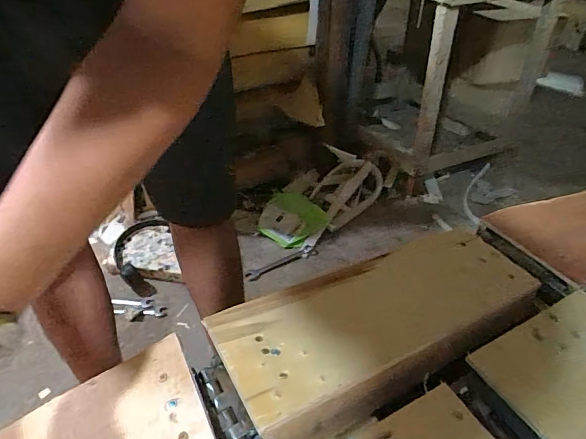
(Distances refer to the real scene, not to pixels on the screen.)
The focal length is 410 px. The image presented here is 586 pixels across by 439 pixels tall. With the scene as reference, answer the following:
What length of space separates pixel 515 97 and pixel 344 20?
2.798 feet

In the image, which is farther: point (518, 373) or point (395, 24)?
point (395, 24)

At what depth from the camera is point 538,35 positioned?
151.6 centimetres

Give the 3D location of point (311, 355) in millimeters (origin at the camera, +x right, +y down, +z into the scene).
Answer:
(19, 140, 422)

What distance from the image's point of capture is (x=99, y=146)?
0.26 m

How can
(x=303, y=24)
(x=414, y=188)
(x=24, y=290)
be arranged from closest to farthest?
(x=24, y=290), (x=303, y=24), (x=414, y=188)

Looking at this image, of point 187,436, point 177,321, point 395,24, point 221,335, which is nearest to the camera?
point 187,436

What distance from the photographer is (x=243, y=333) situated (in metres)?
0.44

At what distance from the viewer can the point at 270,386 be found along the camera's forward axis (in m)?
0.39

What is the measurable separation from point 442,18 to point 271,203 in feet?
2.39

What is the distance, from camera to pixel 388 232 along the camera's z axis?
1240 mm

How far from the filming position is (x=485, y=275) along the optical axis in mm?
576

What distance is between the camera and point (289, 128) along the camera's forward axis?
1.40 m

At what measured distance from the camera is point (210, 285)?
2.357ft

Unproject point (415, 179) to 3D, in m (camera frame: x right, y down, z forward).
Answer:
(0.423, -0.137, 1.411)

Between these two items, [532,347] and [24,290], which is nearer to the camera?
[24,290]

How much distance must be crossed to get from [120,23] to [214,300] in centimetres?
50.8

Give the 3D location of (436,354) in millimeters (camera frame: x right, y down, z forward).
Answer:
(169, 159, 482)

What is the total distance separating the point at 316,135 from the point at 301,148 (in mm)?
80

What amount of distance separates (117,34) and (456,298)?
1.745 ft

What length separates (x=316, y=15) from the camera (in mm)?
1135

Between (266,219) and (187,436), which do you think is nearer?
(187,436)

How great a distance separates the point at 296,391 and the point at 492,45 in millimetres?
1831
